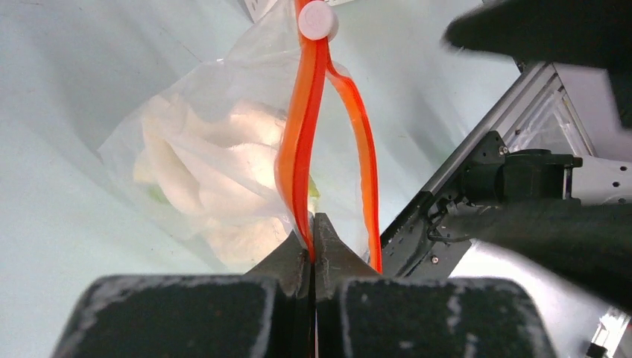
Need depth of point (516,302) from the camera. It's 3.3 cm away.
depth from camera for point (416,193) Maybe 47.1 cm.
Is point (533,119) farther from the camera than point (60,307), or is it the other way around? Point (533,119) is the farther one.
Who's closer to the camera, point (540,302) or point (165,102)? Point (165,102) is closer to the camera.
